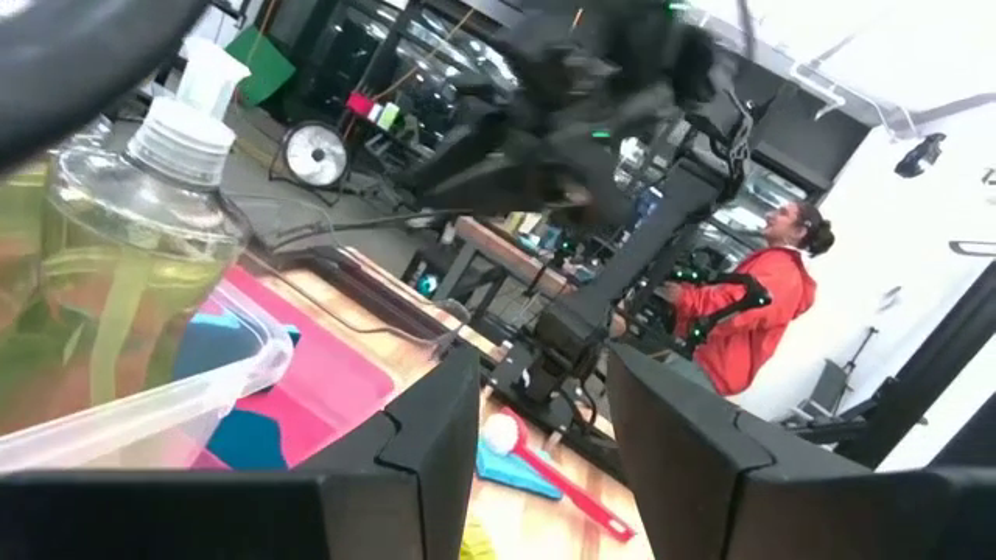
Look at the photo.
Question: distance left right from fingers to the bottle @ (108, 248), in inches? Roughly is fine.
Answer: left: 5 in

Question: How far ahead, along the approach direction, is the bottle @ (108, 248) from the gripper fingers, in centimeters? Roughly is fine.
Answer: approx. 6 cm

